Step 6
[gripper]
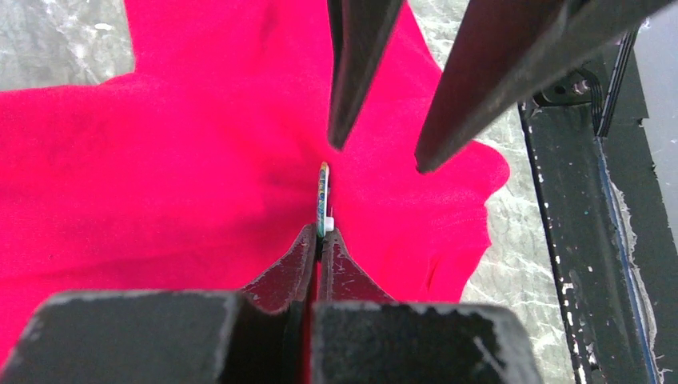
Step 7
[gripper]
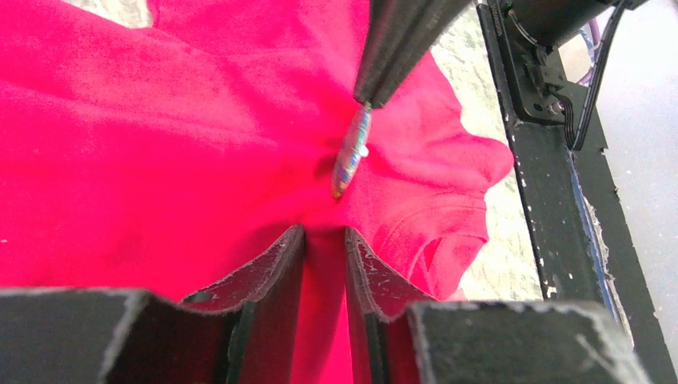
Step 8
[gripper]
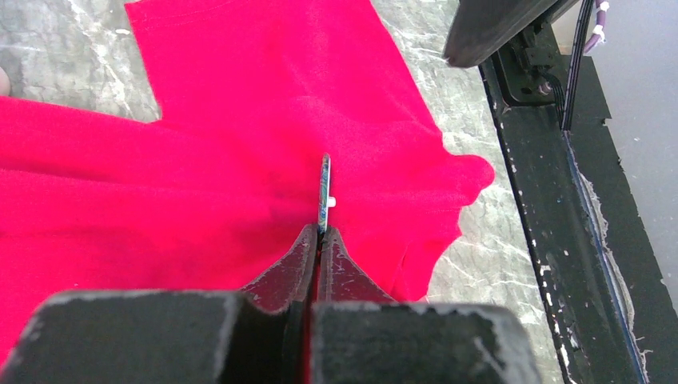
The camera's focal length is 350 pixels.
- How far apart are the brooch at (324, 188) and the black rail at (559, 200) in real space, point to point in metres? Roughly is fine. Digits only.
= 0.24
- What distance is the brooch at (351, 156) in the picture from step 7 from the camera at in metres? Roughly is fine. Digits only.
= 0.14
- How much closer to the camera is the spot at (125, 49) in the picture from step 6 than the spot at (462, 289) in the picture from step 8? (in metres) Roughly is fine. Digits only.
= 0.04
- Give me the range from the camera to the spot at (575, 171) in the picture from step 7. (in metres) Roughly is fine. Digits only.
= 0.29
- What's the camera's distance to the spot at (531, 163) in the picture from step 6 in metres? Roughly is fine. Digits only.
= 0.26
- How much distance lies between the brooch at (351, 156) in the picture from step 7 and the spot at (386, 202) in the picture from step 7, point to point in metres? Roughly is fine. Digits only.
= 0.07
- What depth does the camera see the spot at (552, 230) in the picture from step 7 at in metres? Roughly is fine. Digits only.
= 0.27
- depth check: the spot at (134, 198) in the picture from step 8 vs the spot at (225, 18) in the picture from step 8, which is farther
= spot at (225, 18) in the picture from step 8
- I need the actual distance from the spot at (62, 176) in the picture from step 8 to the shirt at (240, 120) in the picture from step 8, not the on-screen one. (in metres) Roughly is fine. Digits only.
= 0.10
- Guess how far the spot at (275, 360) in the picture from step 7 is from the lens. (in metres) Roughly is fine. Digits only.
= 0.09
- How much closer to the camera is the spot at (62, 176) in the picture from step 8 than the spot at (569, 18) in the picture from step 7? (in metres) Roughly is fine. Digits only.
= 0.09
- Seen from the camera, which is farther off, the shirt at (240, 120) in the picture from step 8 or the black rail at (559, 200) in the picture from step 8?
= black rail
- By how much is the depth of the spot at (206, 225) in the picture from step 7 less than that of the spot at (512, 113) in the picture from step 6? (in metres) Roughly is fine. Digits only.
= 0.10
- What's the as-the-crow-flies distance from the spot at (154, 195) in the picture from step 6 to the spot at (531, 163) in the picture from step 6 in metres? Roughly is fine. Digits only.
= 0.26
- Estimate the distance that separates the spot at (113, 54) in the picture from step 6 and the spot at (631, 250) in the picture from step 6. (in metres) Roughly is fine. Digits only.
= 0.39
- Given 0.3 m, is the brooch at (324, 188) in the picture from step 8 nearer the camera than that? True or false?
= true
